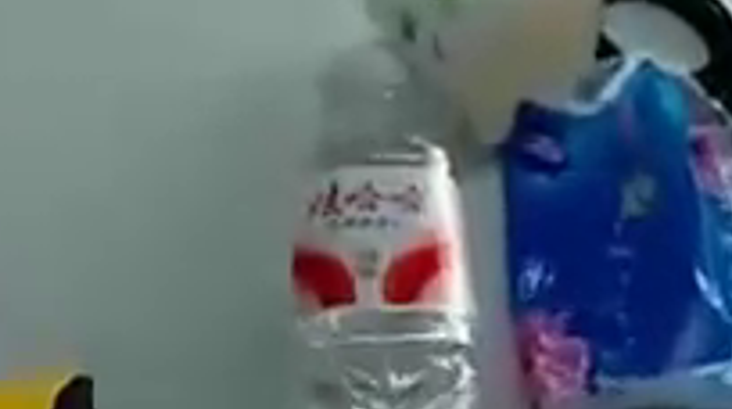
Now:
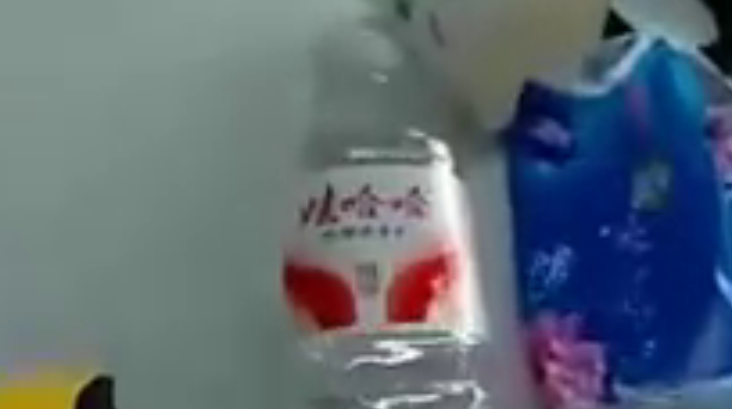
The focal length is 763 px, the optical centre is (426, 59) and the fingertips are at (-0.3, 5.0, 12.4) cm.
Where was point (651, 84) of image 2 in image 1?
[637, 103]
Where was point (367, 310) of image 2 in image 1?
[365, 291]
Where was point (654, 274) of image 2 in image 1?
[638, 277]
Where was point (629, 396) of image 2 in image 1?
[611, 387]
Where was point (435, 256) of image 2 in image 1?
[430, 245]
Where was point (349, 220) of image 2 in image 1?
[351, 212]
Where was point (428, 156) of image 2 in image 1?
[426, 158]
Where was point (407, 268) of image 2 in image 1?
[403, 255]
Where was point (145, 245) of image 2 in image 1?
[160, 242]
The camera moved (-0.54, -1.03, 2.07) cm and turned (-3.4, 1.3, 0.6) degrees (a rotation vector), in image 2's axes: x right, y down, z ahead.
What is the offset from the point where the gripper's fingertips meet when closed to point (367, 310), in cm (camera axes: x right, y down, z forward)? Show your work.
In image 1: (365, 291)
Lens distortion: small
With the camera's turn undone = (365, 291) rotated by (3.4, -1.3, -0.6) degrees = (351, 243)
Shift in y = 243 − 310 = -67 px
Pixels from centre = 243 − 59 = 184 px
Depth = (focal length × move down − pixels from centre × move ahead) / shift = (763 × (-1.03) − 184 × 2.07) / (-67) = (-785.89 − 380.88) / (-67) = -1166.77 / (-67) = 17.4 cm
Right of the camera ≈ -1.4 cm
Down from the camera ≈ 6.0 cm
Offset = (right, down, depth) − fingertips = (-1.4, 6.0, 17.4) − (-0.3, 5.0, 12.4) = (-1.1, 1.0, 5.0) cm
Between the fingers? no
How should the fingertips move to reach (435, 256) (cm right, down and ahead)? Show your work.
In image 1: (430, 245)
Lens distortion: small
With the camera's turn undone = (430, 245) rotated by (3.4, -1.3, -0.6) degrees = (414, 198)
Shift in y = 198 − 256 = -58 px
Pixels from centre = 198 − 59 = 139 px
Depth = (focal length × move down − pixels from centre × move ahead) / shift = (763 × (-1.03) − 139 × 2.07) / (-58) = (-785.89 − 287.73) / (-58) = -1073.62 / (-58) = 18.5 cm
Right of the camera ≈ 0.2 cm
Down from the camera ≈ 4.9 cm
Offset = (right, down, depth) − fingertips = (0.2, 4.9, 18.5) − (-0.3, 5.0, 12.4) = (0.5, -0.1, 6.1) cm
Between the fingers? no
